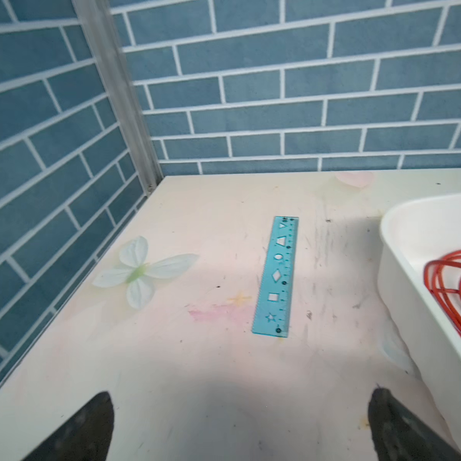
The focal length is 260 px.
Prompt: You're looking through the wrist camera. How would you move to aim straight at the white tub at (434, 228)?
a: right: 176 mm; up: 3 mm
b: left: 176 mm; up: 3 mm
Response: a

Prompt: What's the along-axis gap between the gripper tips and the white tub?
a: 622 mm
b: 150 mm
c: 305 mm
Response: b

